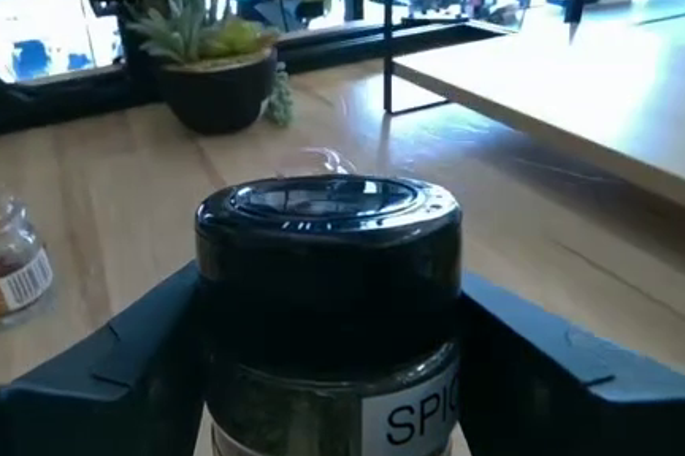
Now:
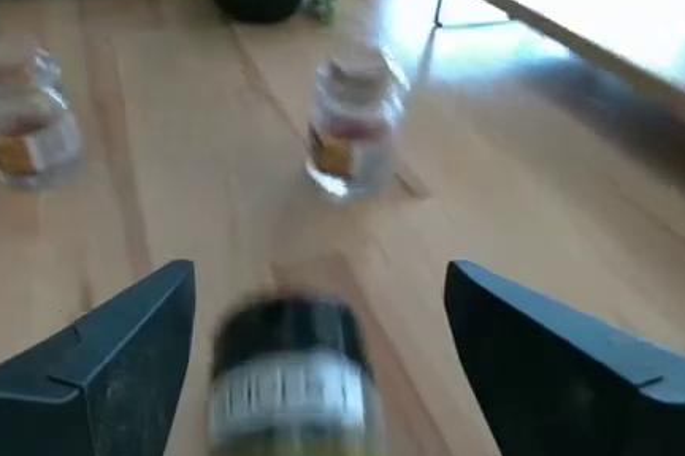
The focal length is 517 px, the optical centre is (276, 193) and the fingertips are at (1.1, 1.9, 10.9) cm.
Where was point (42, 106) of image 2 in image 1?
[13, 248]
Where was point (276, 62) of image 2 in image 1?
[241, 170]
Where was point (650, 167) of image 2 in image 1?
[614, 230]
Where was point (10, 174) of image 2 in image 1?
out of view
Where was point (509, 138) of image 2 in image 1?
[470, 215]
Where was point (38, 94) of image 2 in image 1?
[9, 237]
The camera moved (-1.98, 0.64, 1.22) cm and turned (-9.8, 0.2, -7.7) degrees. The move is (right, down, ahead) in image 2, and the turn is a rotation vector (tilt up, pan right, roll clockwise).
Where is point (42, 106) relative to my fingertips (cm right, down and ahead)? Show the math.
Same point in image 1: (13, 248)
Lens distortion: small
Corrected for the turn = (13, 248) rotated by (9.8, -0.2, 7.7) degrees = (11, 124)
Shift in x = 11 - 42 = -31 px
Pixels from centre = 11 - 276 = -265 px
Depth = (focal length · move right - pixels from centre · move ahead) / shift = (517 · (-1.98) - (-265) · 1.22) / (-31) = (-1023.66 - (-323.3)) / (-31) = -700.36 / (-31) = 22.6 cm
Right of the camera = (x - centre x) · depth / focal length = (42 - 276) · 22.6 / 517 = -10.2 cm
Down from the camera = (y - centre y) · depth / focal length = (106 - 193) · 22.6 / 517 = -3.8 cm
From the fingertips = (right, down, depth) - fingertips = (-10.2, -3.8, 22.6) - (1.1, 1.9, 10.9) = (-11.3, -5.7, 11.7) cm
Is that point where the fingertips would close? no
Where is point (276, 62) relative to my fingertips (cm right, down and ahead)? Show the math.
Same point in image 1: (241, 170)
Lens distortion: small
Corrected for the turn = (241, 170) rotated by (9.8, -0.2, 7.7) degrees = (248, 75)
Shift in x = 248 - 276 = -28 px
Pixels from centre = 248 - 276 = -28 px
Depth = (focal length · move right - pixels from centre · move ahead) / shift = (517 · (-1.98) - (-28) · 1.22) / (-28) = (-1023.66 - (-34.16)) / (-28) = -989.5 / (-28) = 35.3 cm
Right of the camera = (x - centre x) · depth / focal length = (276 - 276) · 35.3 / 517 = 0.0 cm
Down from the camera = (y - centre y) · depth / focal length = (62 - 193) · 35.3 / 517 = -8.9 cm
From the fingertips = (right, down, depth) - fingertips = (0.0, -8.9, 35.3) - (1.1, 1.9, 10.9) = (-1.1, -10.8, 24.4) cm
Is that point where the fingertips would close? no
